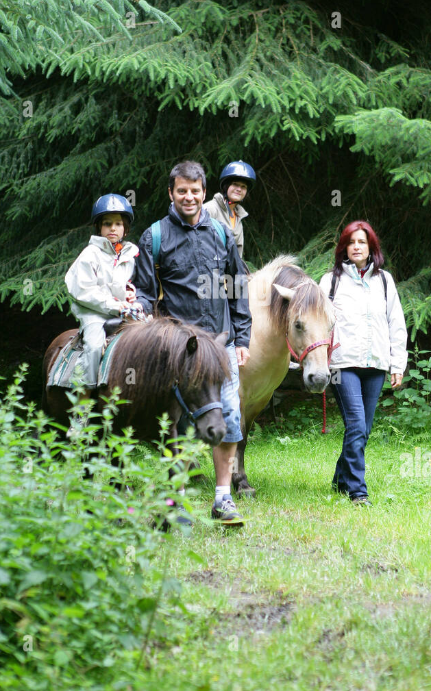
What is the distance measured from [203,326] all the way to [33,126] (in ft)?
16.8

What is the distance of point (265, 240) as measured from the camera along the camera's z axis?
932cm

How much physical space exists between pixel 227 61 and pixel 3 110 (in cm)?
252

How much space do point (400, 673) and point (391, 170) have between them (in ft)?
18.8

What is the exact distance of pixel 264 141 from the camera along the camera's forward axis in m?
8.04

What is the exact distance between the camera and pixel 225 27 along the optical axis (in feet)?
27.0

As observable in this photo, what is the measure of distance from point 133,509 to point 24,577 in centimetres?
62

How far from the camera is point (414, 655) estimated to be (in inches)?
120

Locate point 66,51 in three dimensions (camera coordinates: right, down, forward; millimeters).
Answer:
(-1496, -2953, 7537)

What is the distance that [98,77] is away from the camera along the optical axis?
25.0 ft

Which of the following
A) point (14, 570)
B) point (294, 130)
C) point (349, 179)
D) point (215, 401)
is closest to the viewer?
point (14, 570)

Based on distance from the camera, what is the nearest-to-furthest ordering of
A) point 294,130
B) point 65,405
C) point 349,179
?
point 65,405 < point 294,130 < point 349,179

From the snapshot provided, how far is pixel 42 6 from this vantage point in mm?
6200

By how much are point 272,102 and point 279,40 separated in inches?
50.4

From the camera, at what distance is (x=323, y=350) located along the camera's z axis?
5471 millimetres

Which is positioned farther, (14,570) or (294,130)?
(294,130)

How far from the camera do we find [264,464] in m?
7.68

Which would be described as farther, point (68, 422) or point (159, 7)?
point (159, 7)

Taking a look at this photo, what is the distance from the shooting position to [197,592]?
3.75 meters

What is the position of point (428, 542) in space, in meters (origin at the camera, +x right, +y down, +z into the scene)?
(1.33, 1.23, 4.72)

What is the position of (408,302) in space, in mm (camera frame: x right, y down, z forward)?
(2053, -461, 8018)

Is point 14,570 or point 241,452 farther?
point 241,452

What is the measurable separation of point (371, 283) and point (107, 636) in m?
3.90
